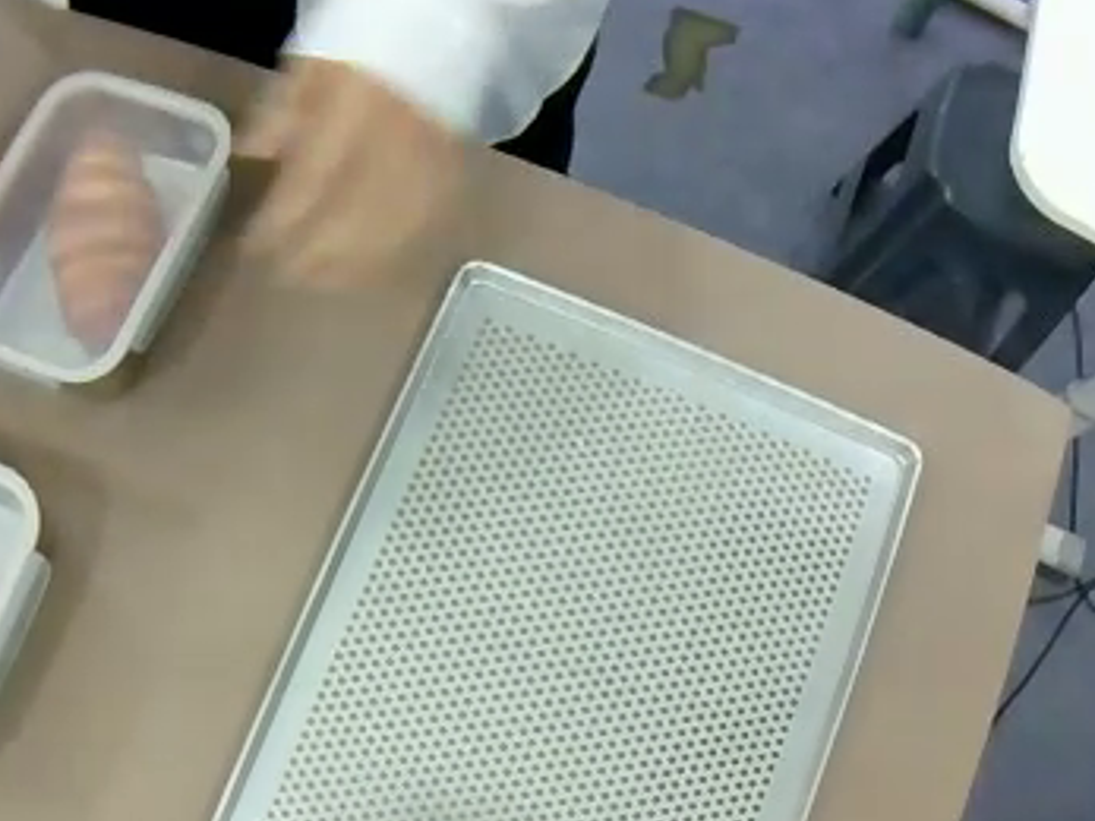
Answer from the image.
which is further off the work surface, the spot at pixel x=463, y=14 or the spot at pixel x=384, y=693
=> the spot at pixel x=463, y=14
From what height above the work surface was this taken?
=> 63.9 cm
